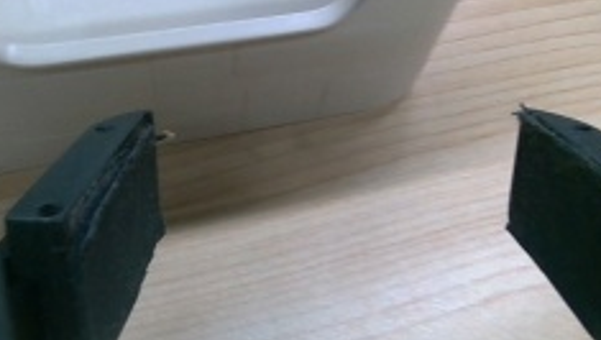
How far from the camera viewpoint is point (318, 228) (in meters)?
0.163

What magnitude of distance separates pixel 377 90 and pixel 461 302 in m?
0.067

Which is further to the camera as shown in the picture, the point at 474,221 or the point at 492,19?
the point at 492,19

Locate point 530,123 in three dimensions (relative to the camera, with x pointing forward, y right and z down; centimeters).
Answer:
(9.5, 3.9, -0.8)

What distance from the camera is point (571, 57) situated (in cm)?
21.8

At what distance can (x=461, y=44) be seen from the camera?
0.701 ft

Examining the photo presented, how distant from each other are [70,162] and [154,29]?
0.131 m

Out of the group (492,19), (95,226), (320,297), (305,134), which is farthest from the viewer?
(492,19)

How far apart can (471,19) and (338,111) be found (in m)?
0.083

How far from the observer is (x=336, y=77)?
0.162 meters

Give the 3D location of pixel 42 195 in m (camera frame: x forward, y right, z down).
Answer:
(0.071, -0.033, 0.003)

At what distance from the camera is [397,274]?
6.24 inches

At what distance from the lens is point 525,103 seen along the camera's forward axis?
0.200 meters

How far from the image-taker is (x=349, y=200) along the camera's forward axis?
16.9 centimetres

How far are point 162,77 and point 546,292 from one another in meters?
0.120

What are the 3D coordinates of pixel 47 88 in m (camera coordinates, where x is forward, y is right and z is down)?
(0.127, -0.059, -0.019)

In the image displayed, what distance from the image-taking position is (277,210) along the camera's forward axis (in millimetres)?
165

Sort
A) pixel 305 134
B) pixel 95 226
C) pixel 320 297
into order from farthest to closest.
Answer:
pixel 305 134 > pixel 320 297 > pixel 95 226

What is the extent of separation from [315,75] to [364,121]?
0.117 feet

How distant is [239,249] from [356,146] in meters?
0.052

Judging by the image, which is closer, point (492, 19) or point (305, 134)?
point (305, 134)

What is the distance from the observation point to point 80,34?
0.632 ft
